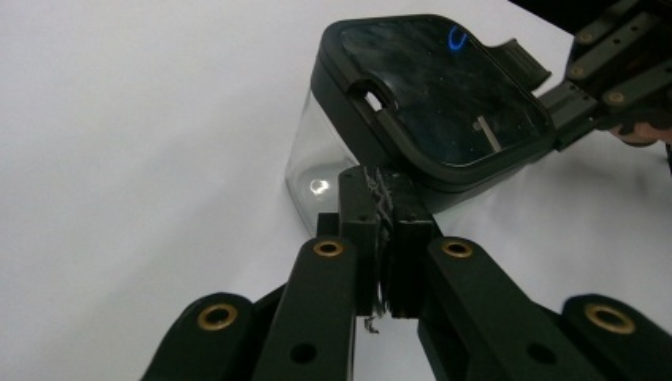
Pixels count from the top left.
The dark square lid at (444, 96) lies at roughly 12.3 cm from the camera.
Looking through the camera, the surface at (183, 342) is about 5.3 cm away.
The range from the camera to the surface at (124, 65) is 19.3 cm.
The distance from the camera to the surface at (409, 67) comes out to 12.7 cm.
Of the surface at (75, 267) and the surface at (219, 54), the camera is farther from the surface at (219, 54).
